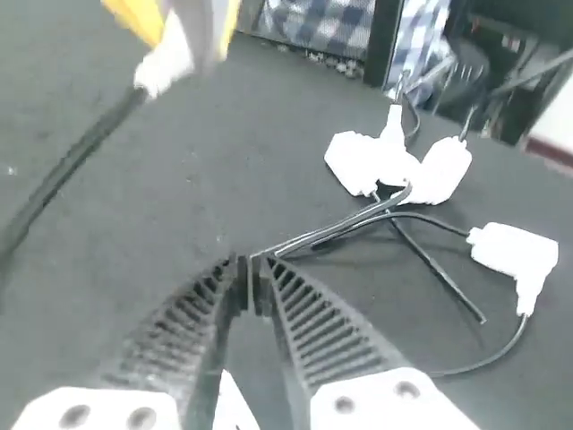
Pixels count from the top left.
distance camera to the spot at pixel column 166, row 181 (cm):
34.3
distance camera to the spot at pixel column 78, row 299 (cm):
26.7
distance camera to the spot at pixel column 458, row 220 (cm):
34.4
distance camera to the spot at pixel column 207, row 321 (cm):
9.8
